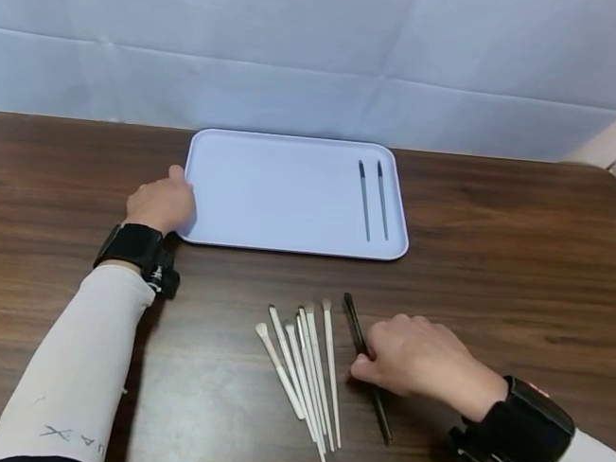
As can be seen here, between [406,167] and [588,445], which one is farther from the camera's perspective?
[406,167]

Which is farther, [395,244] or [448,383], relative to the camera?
[395,244]

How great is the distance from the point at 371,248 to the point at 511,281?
180mm

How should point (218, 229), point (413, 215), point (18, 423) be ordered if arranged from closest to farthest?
point (18, 423), point (218, 229), point (413, 215)

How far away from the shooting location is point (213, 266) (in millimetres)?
565

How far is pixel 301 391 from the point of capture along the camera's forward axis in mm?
495

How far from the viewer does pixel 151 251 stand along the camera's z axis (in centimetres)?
45.2

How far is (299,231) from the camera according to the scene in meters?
0.610

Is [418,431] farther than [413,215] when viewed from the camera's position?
No

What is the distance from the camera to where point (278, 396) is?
0.491 meters

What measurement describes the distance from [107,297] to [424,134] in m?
0.527

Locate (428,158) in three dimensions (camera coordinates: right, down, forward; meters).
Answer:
(0.184, -0.125, 0.720)

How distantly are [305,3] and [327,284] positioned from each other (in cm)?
36.6

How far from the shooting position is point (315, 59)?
1.860 feet

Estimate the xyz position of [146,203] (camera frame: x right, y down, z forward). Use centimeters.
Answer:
(-19.1, -3.6, 51.5)

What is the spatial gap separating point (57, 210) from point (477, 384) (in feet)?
1.750

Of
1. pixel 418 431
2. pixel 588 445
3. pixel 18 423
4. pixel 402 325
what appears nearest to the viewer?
pixel 18 423

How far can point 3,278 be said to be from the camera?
0.511 m

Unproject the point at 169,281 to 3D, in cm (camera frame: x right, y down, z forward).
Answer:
(-15.9, 6.4, 50.8)

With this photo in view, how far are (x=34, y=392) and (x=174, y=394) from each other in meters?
0.179

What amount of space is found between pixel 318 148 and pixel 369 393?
1.294ft

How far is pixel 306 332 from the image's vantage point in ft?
1.745

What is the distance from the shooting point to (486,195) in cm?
70.1
